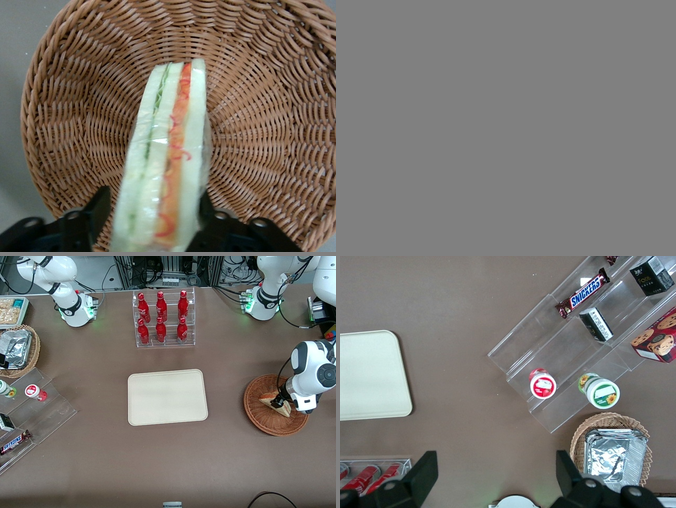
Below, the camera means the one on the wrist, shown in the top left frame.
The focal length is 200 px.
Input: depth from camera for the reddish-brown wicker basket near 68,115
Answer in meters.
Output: 0.209 meters
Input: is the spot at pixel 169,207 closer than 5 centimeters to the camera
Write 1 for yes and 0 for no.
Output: 0
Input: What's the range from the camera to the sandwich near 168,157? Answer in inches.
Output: 5.1 inches
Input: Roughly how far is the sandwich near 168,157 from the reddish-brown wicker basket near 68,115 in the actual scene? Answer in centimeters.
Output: 13.4 centimeters
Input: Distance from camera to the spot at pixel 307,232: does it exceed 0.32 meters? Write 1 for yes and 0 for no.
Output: 0
